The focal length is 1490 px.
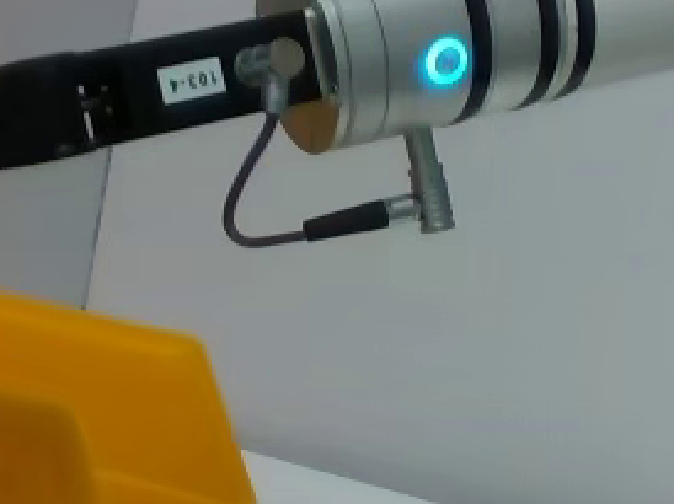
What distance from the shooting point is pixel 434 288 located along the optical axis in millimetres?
876

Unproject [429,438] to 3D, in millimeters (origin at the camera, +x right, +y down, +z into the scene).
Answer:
(54, 110, 884)

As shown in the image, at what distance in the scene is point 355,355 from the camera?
889mm

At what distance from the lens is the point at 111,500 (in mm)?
586

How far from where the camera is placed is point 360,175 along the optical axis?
2.884 feet

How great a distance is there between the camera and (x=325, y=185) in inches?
34.81

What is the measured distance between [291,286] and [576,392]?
0.178 metres

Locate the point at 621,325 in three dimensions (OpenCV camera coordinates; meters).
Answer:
(0.161, 0.042, 0.855)

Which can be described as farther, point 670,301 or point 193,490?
point 670,301

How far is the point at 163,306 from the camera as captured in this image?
0.913 meters

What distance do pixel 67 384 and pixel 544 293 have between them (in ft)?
1.163

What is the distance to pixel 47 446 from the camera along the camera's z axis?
1.497 feet

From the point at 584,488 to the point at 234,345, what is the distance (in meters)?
0.222

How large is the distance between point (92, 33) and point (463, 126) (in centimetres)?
22.0

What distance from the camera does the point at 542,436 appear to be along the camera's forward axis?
86.9 centimetres

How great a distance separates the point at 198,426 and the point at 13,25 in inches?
11.12

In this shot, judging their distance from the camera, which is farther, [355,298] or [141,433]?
[355,298]

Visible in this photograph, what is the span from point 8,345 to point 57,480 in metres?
0.146

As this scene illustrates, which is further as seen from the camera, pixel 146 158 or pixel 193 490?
pixel 146 158

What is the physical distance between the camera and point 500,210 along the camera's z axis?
86.4cm

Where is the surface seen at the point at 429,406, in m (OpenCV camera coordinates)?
(0.054, 0.091, 0.882)
